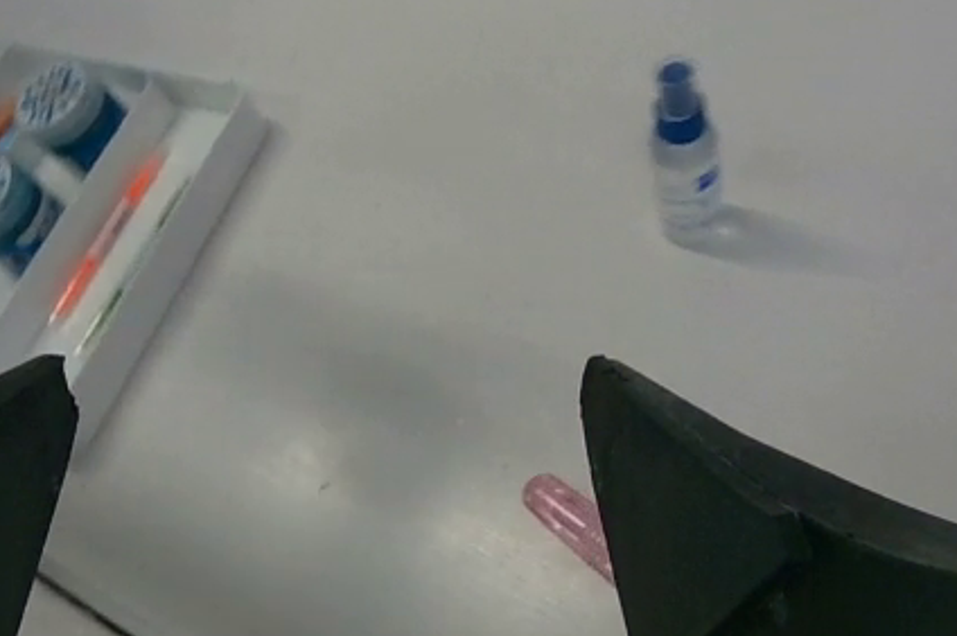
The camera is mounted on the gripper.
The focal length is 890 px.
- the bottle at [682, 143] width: 0.029 metres
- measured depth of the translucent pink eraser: 0.424 metres
